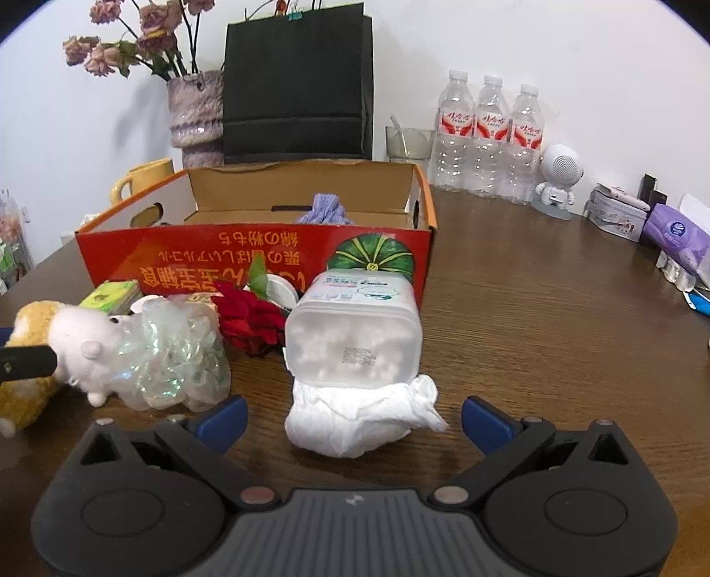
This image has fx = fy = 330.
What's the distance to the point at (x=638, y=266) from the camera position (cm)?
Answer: Close to 36 centimetres.
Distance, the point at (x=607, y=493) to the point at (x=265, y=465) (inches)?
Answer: ~6 inches
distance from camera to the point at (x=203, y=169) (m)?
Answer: 0.40 metres, roughly.
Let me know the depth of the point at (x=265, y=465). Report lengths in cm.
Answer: 15 centimetres or so.
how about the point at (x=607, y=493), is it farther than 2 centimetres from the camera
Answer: yes
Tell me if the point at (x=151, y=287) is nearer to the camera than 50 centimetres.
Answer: yes
